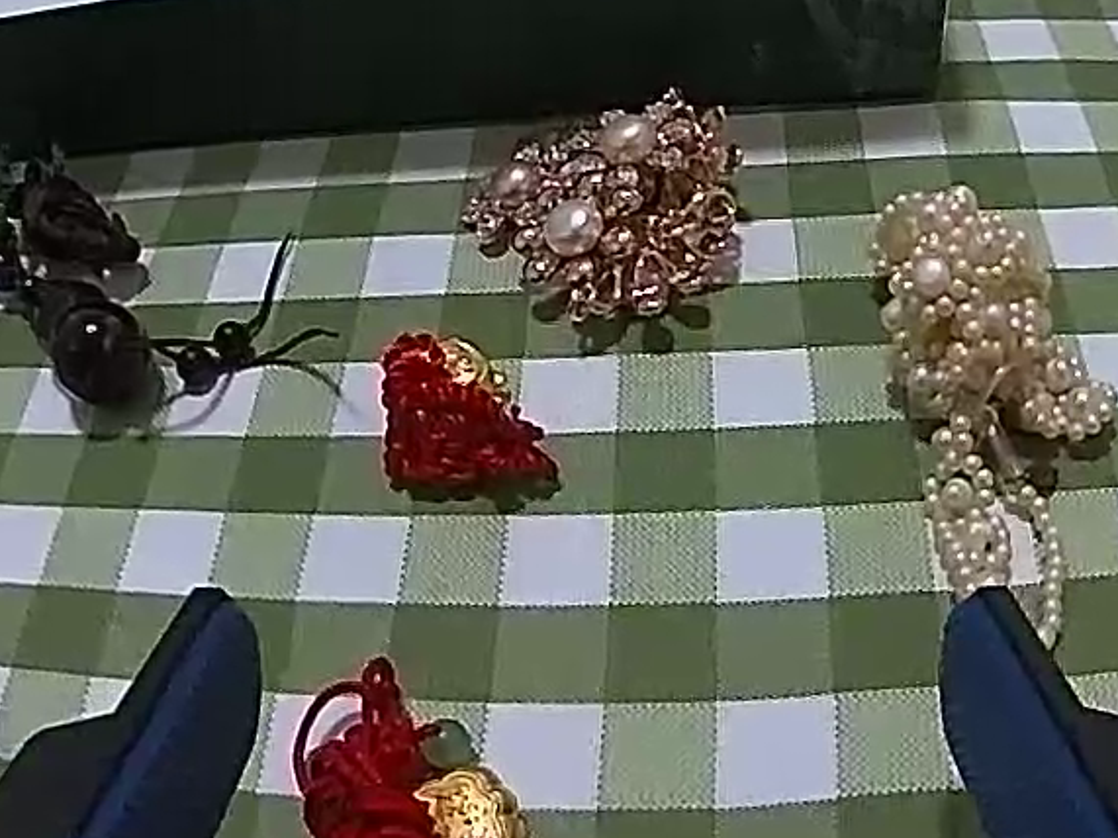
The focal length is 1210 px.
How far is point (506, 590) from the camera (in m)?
0.160
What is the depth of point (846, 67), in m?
0.215
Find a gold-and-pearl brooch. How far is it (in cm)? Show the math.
Location: (611, 206)
Edge pixels: (518, 263), (737, 189)
Size in pixels = √((737 − 518)² + (263 − 189)²) = 231 px
Physical size ≈ 3.8 cm
Distance = focal length × physical size / size in pixels = 1210 × 3.8 / 231 = 19.9 cm
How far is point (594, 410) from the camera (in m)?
0.180
